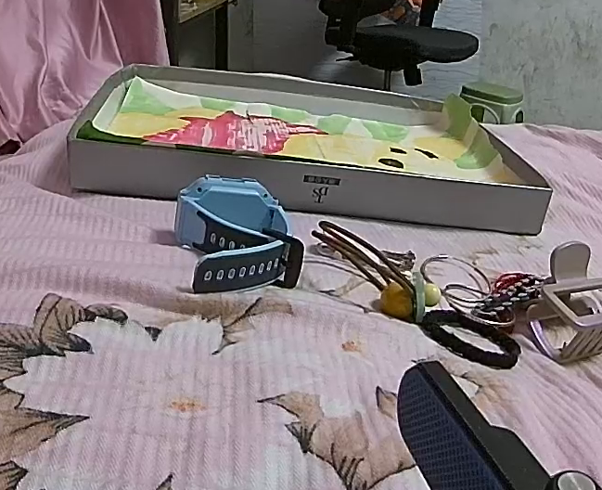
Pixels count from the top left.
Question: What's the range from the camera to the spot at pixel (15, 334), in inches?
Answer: 8.6in.

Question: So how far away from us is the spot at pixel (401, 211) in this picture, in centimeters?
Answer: About 41.5cm.

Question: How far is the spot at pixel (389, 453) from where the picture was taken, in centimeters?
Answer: About 19.2cm from the camera.

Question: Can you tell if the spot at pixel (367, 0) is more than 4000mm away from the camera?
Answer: No.

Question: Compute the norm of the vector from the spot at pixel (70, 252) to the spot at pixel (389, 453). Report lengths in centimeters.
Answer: My estimate is 19.3cm.

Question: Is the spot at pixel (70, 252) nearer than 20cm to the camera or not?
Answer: No.

